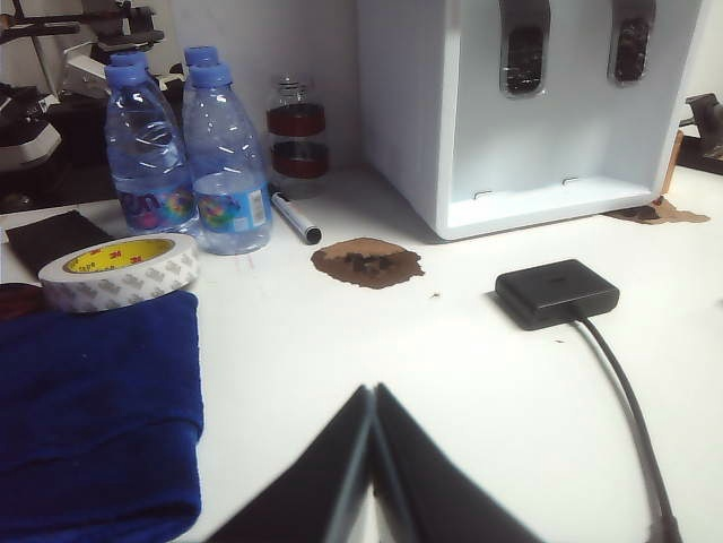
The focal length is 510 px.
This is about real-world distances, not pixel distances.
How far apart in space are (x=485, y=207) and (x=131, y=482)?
38.5 cm

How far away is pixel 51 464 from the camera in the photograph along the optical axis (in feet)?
0.871

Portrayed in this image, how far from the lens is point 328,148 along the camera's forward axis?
66.8cm

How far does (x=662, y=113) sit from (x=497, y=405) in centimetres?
35.7

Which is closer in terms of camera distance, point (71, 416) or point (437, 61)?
point (71, 416)

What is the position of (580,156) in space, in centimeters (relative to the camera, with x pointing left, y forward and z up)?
(-21.8, 53.8, 12.2)

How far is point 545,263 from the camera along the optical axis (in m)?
0.452

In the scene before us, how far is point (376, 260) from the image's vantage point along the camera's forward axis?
18.44 inches

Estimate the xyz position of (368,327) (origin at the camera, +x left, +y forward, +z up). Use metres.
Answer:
(0.002, 0.383, -0.041)

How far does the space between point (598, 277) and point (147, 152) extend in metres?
0.394

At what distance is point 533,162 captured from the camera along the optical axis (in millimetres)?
525

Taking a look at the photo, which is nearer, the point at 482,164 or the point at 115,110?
the point at 115,110

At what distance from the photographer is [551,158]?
20.81 inches

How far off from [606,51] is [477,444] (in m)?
0.377

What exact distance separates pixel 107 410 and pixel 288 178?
36.1 centimetres

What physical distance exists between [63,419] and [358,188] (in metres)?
0.410

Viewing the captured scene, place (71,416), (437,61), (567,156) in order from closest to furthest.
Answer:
(71,416) → (437,61) → (567,156)

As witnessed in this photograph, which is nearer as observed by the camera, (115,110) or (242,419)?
(242,419)

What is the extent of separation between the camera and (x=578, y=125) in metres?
0.512

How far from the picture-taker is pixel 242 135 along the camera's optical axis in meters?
0.454

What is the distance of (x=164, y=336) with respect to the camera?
1.159ft

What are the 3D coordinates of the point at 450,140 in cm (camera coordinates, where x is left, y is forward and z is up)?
(-6.8, 44.1, 11.4)

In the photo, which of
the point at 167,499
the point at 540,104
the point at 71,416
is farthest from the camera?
the point at 540,104
